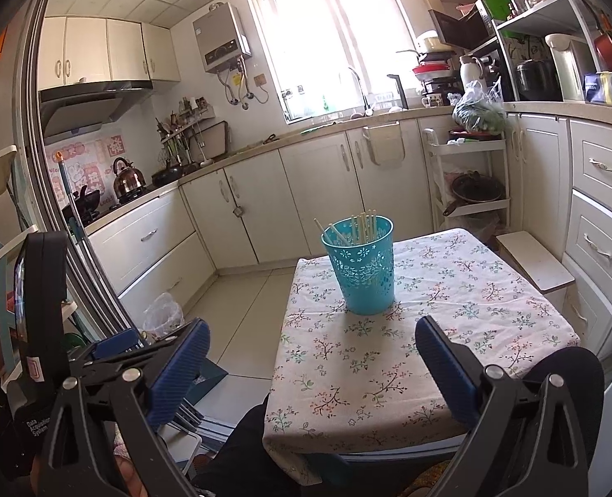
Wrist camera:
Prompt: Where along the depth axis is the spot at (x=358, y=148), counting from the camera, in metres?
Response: 1.191 metres

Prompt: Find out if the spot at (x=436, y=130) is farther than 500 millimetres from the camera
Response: yep

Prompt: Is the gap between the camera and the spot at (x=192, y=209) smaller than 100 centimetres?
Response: nope

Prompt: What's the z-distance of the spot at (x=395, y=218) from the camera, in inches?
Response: 52.0 inches

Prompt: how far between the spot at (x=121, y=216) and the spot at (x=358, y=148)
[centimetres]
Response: 127.4 centimetres

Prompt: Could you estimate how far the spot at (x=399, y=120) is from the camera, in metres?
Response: 1.069 metres

